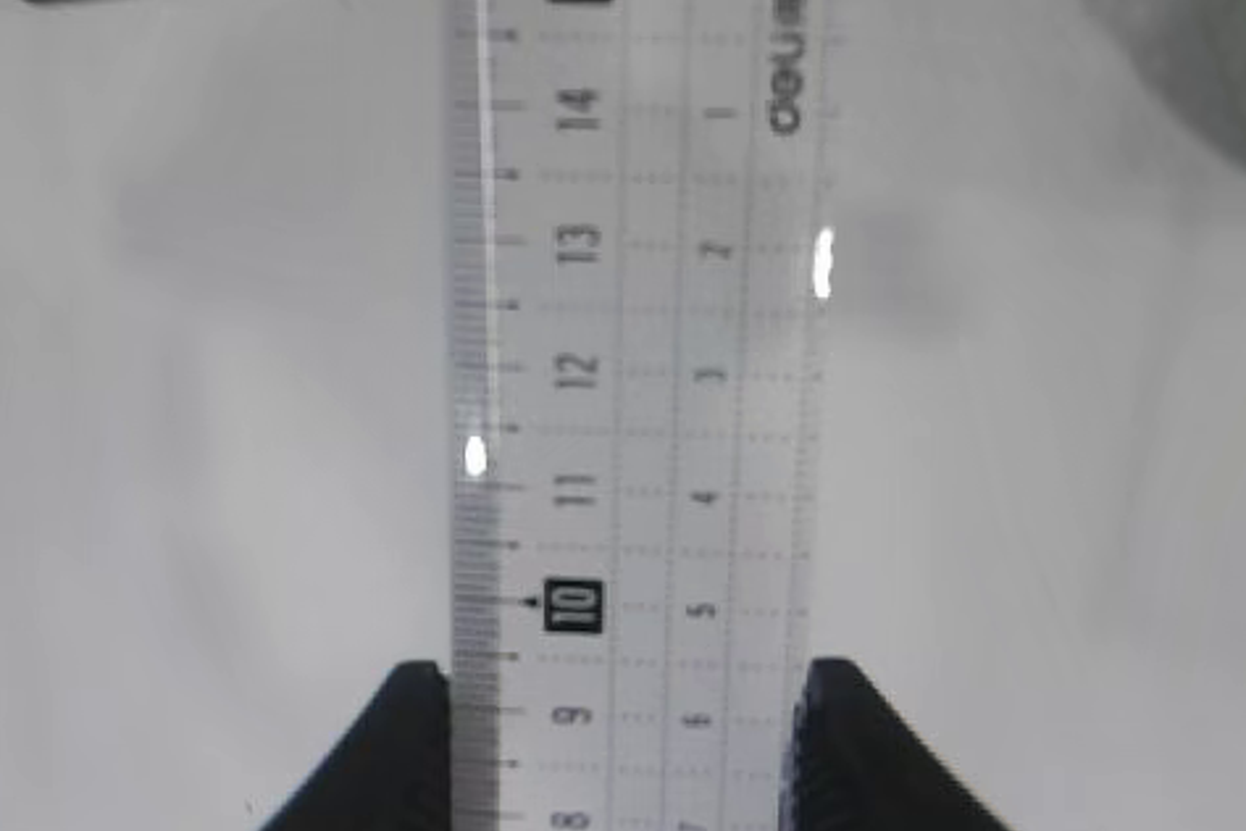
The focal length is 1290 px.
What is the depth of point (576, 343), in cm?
10.9
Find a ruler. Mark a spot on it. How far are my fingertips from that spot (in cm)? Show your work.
Where the fingertips would meet: at (615, 698), depth ≈ 12.1 cm
Ruler: at (642, 46), depth ≈ 10.5 cm
Ahead = object depth - fingertip depth = 10.5 - 12.1 = -1.6 cm
Right of the fingertips ≈ 0.2 cm
Down from the fingertips ≈ -5.6 cm
Straight-line distance = √(ahead² + right² + down²) = √((-1.6)² + 0.2² + (-5.6)²) = 5.8 cm
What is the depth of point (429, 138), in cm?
27.1
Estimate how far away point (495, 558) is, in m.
0.113
